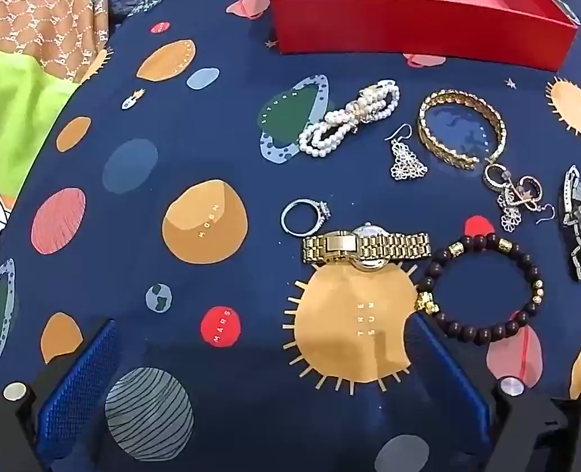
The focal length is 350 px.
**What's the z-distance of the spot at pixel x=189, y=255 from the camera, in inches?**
~6.7 inches

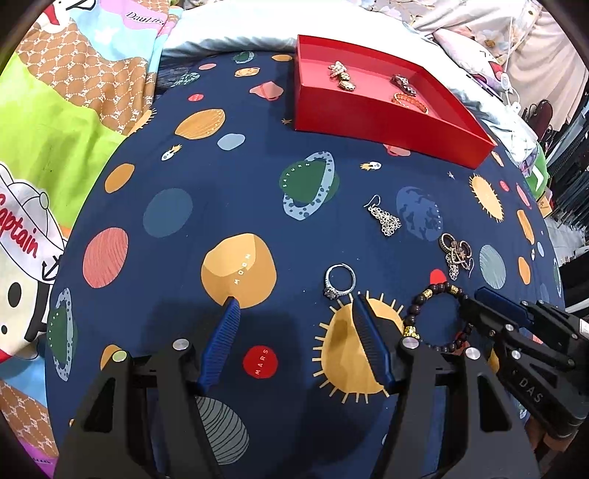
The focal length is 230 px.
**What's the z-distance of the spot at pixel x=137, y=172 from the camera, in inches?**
~6.2 inches

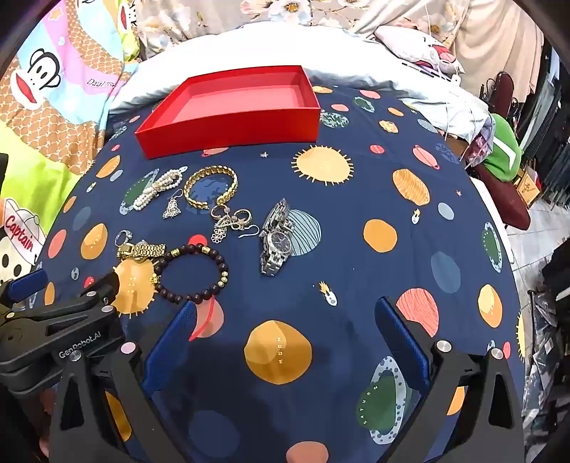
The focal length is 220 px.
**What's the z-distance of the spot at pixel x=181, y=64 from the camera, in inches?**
~17.8 inches

